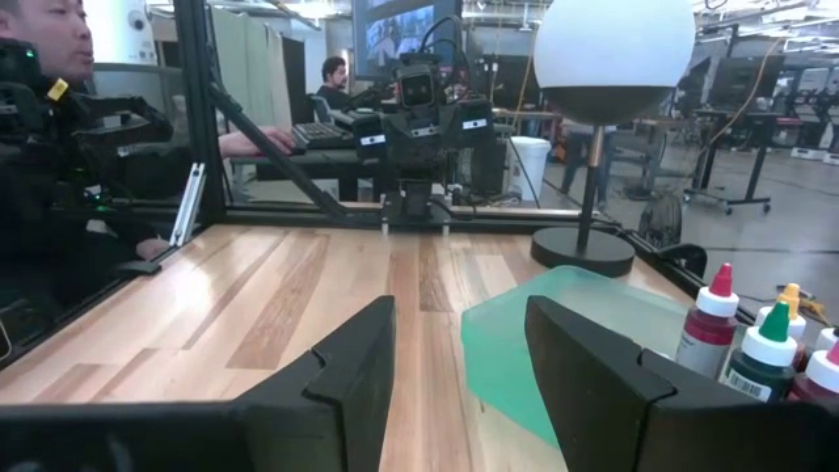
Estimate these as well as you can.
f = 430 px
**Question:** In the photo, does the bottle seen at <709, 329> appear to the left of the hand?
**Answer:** No

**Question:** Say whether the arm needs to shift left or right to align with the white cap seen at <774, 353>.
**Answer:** Right

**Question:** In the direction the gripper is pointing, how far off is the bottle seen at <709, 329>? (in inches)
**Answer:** 7.7 in

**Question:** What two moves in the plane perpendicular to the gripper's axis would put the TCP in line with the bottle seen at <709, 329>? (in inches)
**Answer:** Right 8.7 in, down 5.2 in

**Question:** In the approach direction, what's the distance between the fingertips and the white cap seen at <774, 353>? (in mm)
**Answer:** 135 mm

